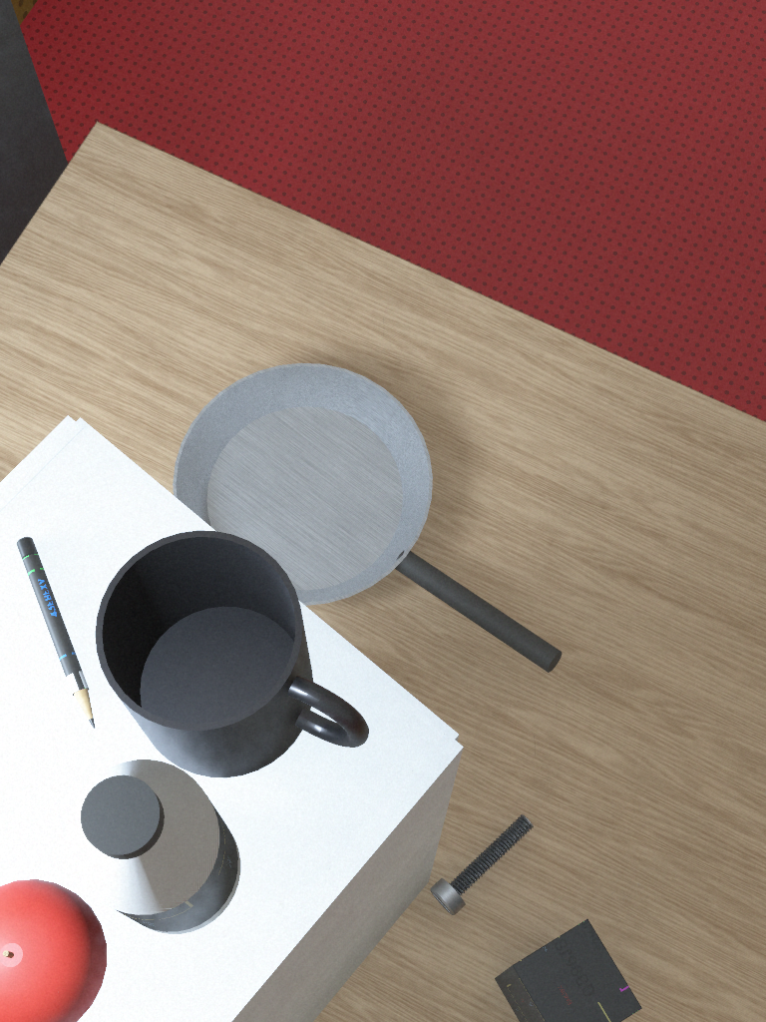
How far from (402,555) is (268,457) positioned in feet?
0.571

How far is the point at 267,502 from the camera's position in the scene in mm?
1435

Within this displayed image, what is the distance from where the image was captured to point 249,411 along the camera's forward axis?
57.31 inches

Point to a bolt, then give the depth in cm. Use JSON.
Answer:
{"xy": [479, 866], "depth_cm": 130.3}

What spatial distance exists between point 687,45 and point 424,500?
132.8cm

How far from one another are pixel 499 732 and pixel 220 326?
1.591 ft

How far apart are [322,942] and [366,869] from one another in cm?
9.5

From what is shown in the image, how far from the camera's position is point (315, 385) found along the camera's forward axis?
4.765ft

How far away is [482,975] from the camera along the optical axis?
129.3 centimetres

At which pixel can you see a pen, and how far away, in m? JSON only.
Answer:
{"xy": [55, 625], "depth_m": 0.765}

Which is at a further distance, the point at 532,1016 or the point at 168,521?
the point at 532,1016

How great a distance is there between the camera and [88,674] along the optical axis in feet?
2.511

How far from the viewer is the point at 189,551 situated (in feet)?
2.254

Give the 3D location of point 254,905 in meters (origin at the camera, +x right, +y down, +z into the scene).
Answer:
(-0.061, 0.189, 0.727)

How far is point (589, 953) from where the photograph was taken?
111.7cm

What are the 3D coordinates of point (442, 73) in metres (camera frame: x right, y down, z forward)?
(0.094, -0.691, 2.394)

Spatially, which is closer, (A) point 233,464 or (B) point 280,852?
(B) point 280,852

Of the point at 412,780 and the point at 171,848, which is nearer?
the point at 171,848

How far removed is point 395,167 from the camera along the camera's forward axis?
7.663ft
